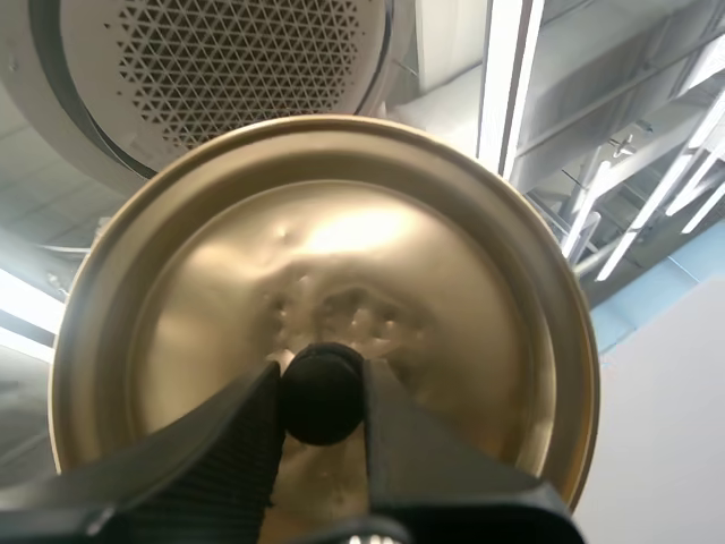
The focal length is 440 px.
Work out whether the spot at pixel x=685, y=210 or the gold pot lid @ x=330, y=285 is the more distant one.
the spot at pixel x=685, y=210

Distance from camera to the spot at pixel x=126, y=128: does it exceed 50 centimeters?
yes

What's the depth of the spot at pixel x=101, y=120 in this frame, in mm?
1136 millimeters

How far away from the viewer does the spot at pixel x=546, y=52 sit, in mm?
2913 millimeters

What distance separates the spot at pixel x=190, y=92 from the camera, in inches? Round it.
47 inches

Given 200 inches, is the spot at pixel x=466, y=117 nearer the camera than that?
yes

